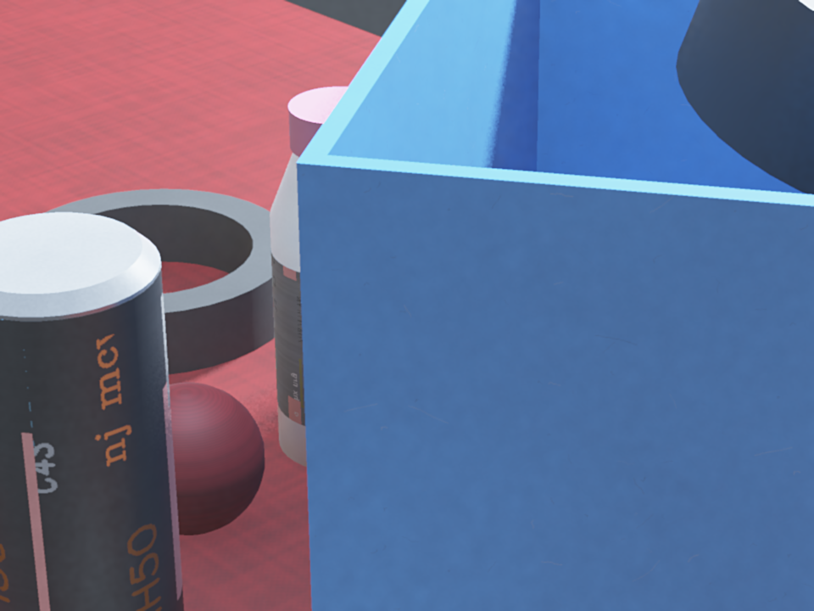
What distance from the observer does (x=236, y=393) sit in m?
0.72

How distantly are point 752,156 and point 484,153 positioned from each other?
0.365ft

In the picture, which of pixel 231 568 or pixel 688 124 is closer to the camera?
pixel 231 568

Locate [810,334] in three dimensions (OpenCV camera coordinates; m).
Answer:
(0.087, 0.006, 0.462)

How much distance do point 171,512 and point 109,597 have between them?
27 millimetres

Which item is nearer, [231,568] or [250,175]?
[231,568]

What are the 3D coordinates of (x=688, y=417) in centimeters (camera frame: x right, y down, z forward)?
(6.3, 2.5, 47.7)

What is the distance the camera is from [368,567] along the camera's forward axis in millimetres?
515

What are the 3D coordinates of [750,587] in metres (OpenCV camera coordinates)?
(0.079, 0.065, 0.494)

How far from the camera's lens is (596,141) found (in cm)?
77.2

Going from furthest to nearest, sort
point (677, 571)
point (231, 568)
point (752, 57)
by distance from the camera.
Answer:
point (231, 568) > point (752, 57) > point (677, 571)

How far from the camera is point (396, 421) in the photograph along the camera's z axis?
1.623 ft

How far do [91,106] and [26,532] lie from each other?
0.46m

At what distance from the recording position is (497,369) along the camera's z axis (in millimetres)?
483

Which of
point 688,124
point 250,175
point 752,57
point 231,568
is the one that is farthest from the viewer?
point 250,175

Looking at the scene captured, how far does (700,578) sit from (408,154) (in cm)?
13.8

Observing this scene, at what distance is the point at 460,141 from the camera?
2.066 ft

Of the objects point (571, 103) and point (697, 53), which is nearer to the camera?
point (697, 53)

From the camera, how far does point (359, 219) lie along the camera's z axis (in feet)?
1.55

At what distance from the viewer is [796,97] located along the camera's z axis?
57.0 centimetres

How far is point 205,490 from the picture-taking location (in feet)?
2.04

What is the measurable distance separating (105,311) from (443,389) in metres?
0.08

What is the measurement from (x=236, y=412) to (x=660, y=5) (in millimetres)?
223
